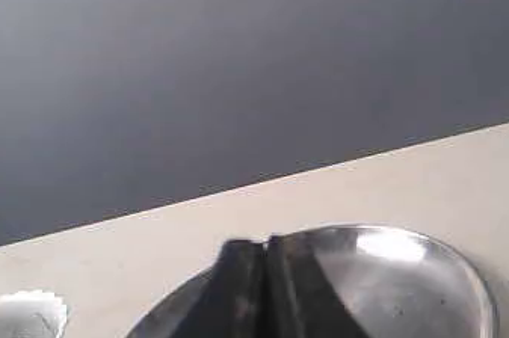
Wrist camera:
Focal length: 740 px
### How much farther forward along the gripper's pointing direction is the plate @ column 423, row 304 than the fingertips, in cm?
29.4

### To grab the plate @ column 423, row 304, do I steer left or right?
right

